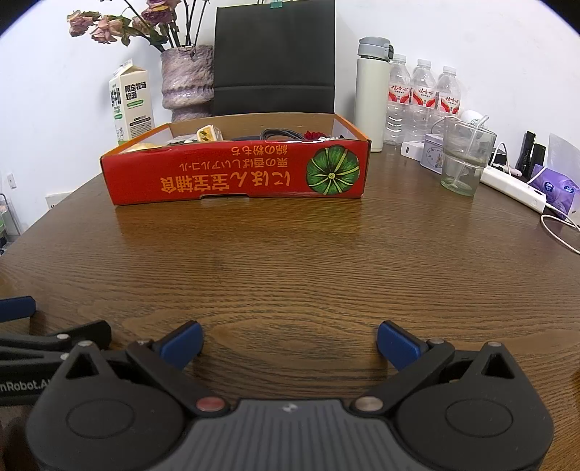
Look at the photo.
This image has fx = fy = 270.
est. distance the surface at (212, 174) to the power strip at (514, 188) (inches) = 19
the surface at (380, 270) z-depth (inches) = 8
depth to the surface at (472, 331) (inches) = 6
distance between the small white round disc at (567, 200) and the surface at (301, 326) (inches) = No small white round disc visible.
